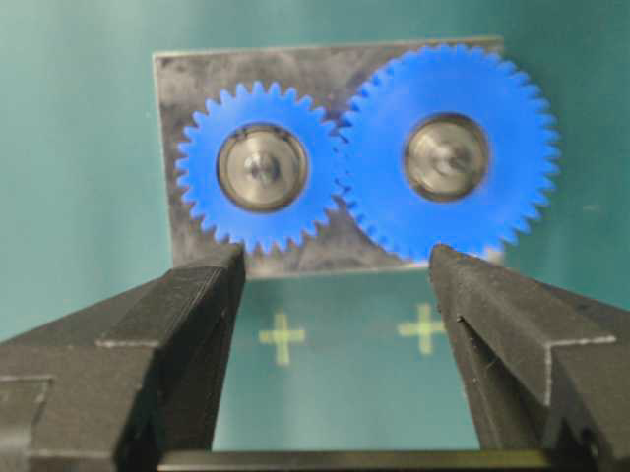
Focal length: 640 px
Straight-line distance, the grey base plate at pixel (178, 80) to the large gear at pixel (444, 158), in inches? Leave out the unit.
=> 4.6
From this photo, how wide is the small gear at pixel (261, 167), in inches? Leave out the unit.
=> 2.3
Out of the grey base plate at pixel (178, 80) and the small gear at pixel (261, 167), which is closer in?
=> small gear
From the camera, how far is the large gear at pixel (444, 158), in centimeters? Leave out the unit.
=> 23.3
